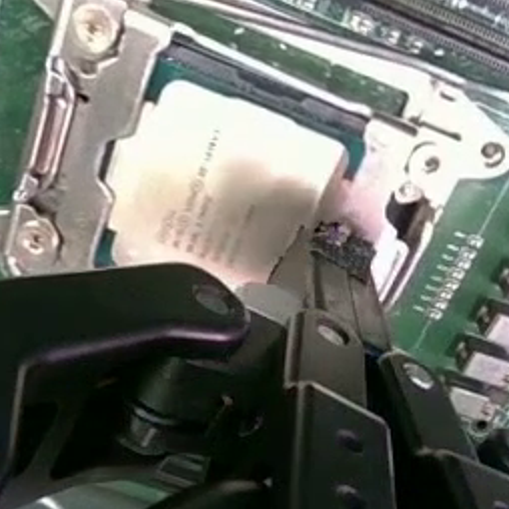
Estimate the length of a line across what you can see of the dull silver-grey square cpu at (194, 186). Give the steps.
Actual size ≈ 4.1 cm
Edges: (115, 160), (311, 225)
Size in the image = √((311 - 115)² + (225 - 160)²) = 206 px
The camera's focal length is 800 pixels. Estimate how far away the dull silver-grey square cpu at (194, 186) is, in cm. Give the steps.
Distance from the camera = focal length × actual size / size in the image = 800 × 4.1 / 206 = 15.9 cm
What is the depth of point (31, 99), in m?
0.159
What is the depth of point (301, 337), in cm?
11.6
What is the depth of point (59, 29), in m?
0.148
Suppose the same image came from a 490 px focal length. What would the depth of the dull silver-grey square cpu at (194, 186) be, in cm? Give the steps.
Distance from the camera = focal length × actual size / size in the image = 490 × 4.1 / 206 = 9.8 cm
